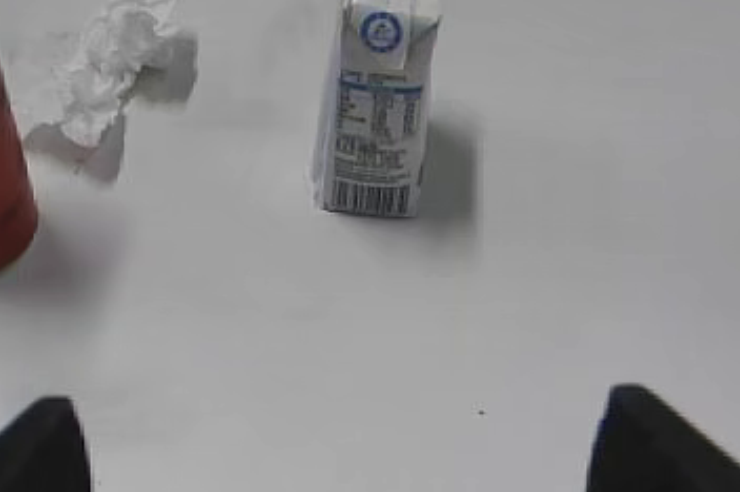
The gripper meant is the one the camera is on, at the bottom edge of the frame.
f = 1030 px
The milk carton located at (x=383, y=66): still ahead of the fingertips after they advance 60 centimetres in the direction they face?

No.

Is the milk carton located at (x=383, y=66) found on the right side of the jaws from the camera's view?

Yes.

